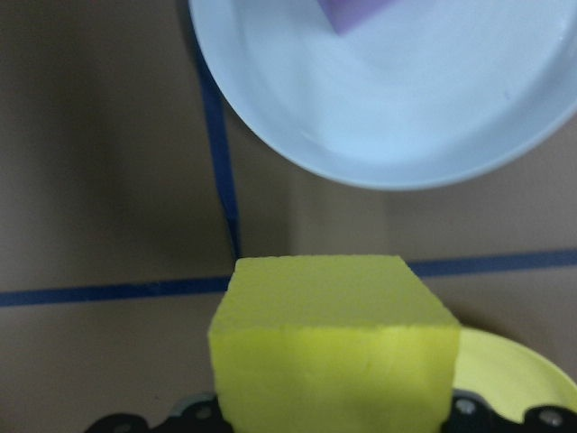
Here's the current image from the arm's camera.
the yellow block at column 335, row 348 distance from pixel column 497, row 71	155 millimeters
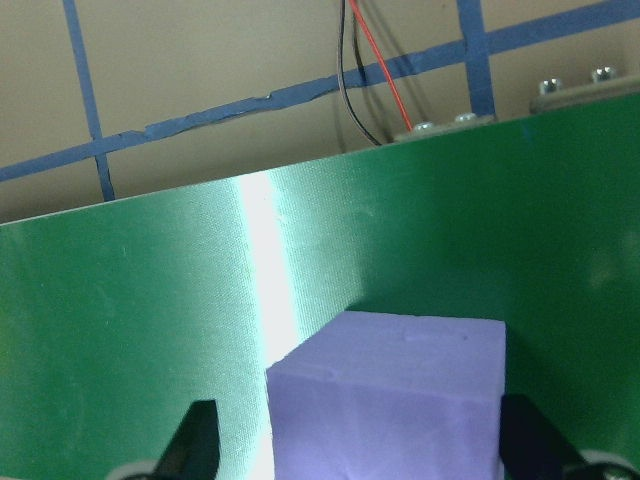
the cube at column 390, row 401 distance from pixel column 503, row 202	72 millimeters
